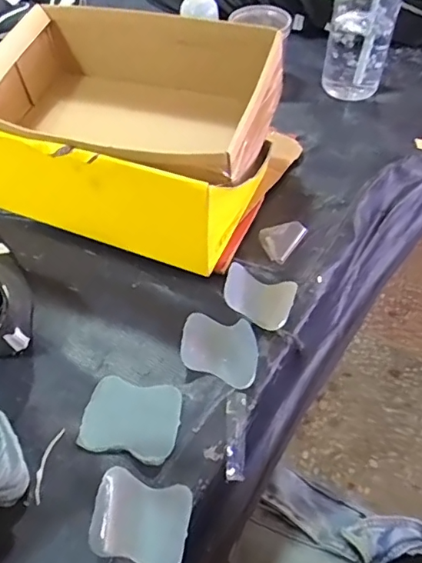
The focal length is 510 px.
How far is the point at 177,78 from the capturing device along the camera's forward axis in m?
0.596

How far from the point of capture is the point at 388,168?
611mm

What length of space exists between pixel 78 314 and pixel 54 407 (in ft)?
0.294

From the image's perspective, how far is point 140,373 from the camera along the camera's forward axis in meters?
0.453

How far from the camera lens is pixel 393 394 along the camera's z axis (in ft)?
4.102

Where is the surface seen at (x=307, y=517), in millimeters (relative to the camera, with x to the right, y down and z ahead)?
(92, 224, 519)

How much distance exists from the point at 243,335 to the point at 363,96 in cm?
44.1

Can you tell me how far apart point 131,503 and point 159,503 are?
2.2 centimetres

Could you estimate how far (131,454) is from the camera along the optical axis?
41.4cm

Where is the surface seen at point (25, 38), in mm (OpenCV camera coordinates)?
(-209, -273, 546)

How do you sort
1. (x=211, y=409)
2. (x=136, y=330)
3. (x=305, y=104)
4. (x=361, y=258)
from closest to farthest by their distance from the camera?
(x=211, y=409)
(x=136, y=330)
(x=361, y=258)
(x=305, y=104)

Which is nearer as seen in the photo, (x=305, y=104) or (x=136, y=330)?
(x=136, y=330)

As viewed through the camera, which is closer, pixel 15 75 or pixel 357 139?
pixel 15 75

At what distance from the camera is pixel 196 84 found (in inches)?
23.35

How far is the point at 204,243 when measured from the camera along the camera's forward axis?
470mm

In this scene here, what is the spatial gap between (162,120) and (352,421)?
2.897ft

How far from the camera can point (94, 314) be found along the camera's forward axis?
1.617 feet

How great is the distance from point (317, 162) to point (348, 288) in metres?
0.152

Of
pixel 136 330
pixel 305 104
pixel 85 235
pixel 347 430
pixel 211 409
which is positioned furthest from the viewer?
pixel 347 430

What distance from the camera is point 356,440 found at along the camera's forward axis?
1.183 metres

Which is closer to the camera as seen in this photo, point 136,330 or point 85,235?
point 136,330

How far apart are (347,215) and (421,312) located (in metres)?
0.937

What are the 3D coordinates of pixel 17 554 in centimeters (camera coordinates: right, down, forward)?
(-13.9, 19.5, 37.6)
